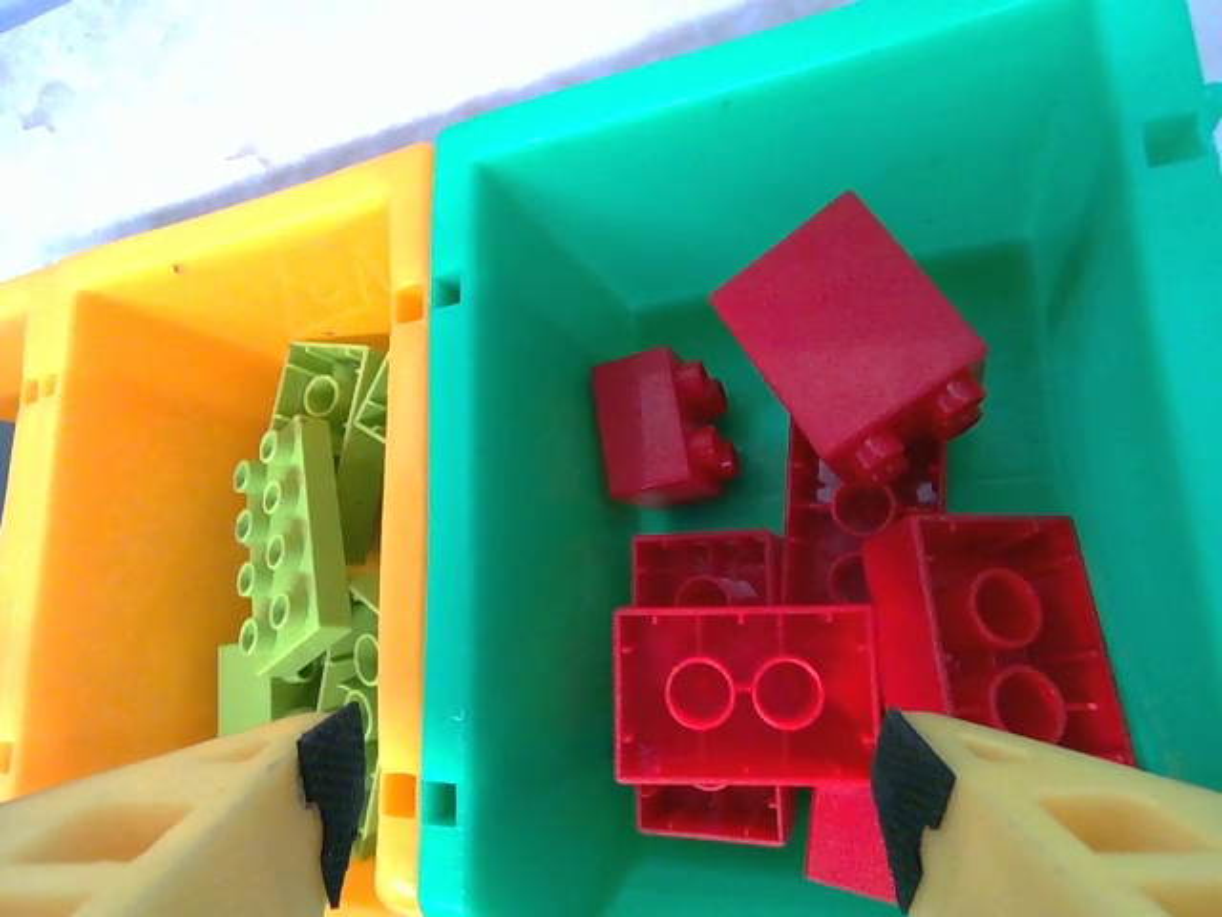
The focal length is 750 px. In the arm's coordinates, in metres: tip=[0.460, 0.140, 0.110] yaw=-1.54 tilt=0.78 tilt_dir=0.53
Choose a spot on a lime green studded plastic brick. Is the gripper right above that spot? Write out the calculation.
Lime green studded plastic brick: pixel (294, 574)
Going straight down, the gripper lands at: (737, 708)
Error right in the image ≈ -0.112 m
Error up in the image ≈ 0.028 m
Image right, in the arm's axes = (cos(yaw), sin(yaw)) = (cos(-1.54), sin(-1.54)) = (0.031, -1.000)
Image up, in the arm's axes = (-sin(yaw), cos(yaw)) = (1.000, 0.031)
Move = error right × image right + error up × image up = -0.112 × (0.031, -1.000) + 0.028 × (1.000, 0.031) = (0.025, 0.113) m
New position = tip + move = (0.460, 0.140) + (0.025, 0.113) = (0.485, 0.253) m
Length of the move = √(0.025² + 0.113²) = 0.116 m
Lined up (within 0.02 m)? 0.116 ≥ 0.02, so no
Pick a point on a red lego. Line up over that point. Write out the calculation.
Red lego: pixel (854, 339)
Going straight down, the gripper lands at: (737, 708)
Error right in the image ≈ 0.028 m
Error up in the image ≈ 0.063 m
Image right, in the arm's axes = (cos(yaw), sin(yaw)) = (cos(-1.54), sin(-1.54)) = (0.031, -1.000)
Image up, in the arm's axes = (-sin(yaw), cos(yaw)) = (1.000, 0.031)
Move = error right × image right + error up × image up = 0.028 × (0.031, -1.000) + 0.063 × (1.000, 0.031) = (0.064, -0.026) m
New position = tip + move = (0.460, 0.140) + (0.064, -0.026) = (0.524, 0.114) m
Length of the move = √(0.064² + (-0.026)²) = 0.069 m
Lined up before the move (within 0.02 m)? 0.069 ≥ 0.02, so no
